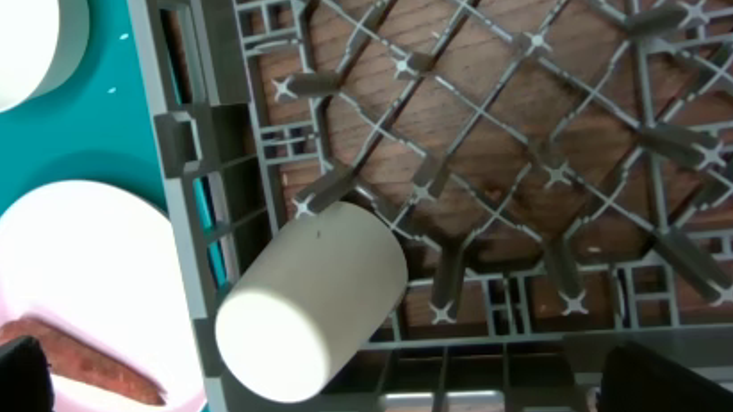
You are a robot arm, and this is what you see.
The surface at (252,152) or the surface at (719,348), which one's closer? the surface at (719,348)
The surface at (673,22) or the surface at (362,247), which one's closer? the surface at (673,22)
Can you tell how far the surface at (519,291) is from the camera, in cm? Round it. 32 centimeters
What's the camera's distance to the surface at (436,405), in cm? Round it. 28 centimeters
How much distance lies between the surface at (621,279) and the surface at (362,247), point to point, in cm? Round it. 14 centimeters
